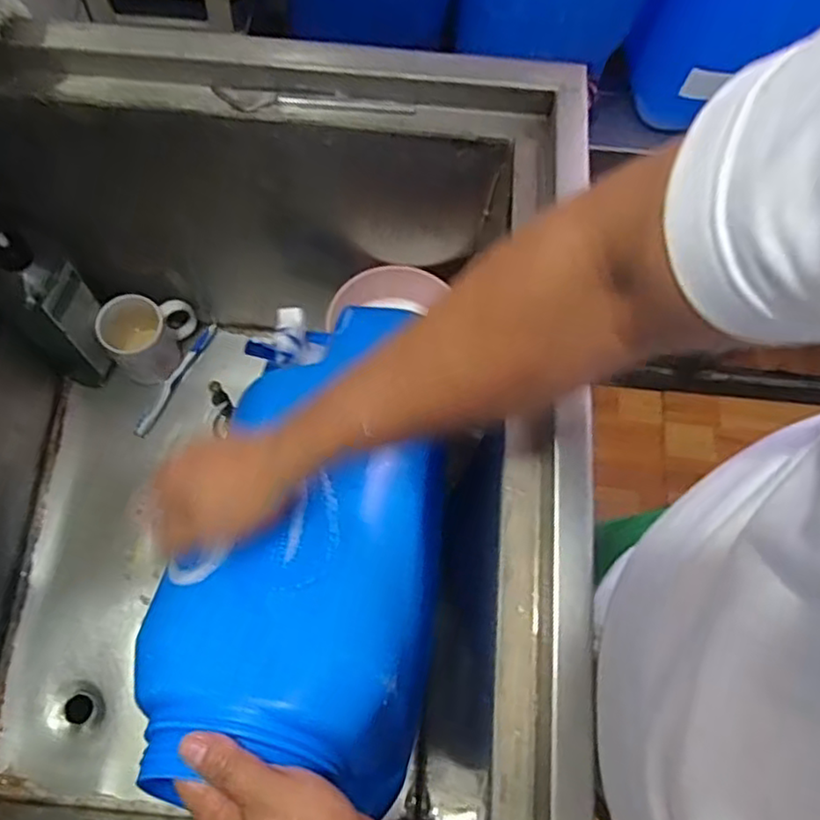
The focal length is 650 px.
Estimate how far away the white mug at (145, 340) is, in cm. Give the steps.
Edge pixels: (94, 327), (197, 327)
Physical size parallel to the image plane ≈ 13.2 cm
Size in pixels = 197 − 94 = 103 px
Distance from the camera = focal length × physical size / size in pixels = 650 × 13.2 / 103 = 83.3 cm
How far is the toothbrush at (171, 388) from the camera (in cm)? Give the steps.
Edge pixels: (213, 324), (137, 436)
Physical size parallel to the image plane ≈ 17.9 cm
Size in pixels = √((213 − 137)² + (436 − 324)²) = 135 px
Distance from the camera = focal length × physical size / size in pixels = 650 × 17.9 / 135 = 86.2 cm
